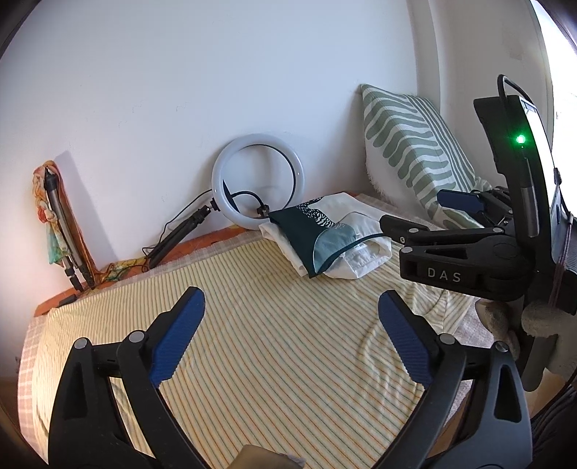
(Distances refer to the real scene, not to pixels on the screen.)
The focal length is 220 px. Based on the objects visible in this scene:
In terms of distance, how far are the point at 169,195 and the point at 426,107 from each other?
43.50 inches

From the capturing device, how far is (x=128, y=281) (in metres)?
0.42

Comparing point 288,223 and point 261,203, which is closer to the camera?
point 288,223

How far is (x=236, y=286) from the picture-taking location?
1.330ft

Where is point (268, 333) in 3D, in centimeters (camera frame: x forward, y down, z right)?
(31.8, 15.1, -3.1)

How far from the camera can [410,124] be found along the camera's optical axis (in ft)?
2.17

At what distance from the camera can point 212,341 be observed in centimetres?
30.4

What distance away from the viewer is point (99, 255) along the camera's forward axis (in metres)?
0.43

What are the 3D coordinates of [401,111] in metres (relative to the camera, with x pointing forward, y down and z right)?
(0.663, -0.452, 0.415)

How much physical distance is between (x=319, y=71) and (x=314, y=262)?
22.25 inches

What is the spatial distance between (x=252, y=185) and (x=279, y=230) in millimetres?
177

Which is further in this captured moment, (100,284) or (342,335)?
(100,284)

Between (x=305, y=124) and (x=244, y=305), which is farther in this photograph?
(x=305, y=124)

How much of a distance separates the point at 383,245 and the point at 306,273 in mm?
178

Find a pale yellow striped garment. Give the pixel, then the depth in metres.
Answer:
[251, 326], 0.330 metres

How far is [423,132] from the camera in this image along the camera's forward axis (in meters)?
0.69

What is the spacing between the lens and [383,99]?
25.19 inches

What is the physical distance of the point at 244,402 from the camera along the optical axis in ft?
0.73
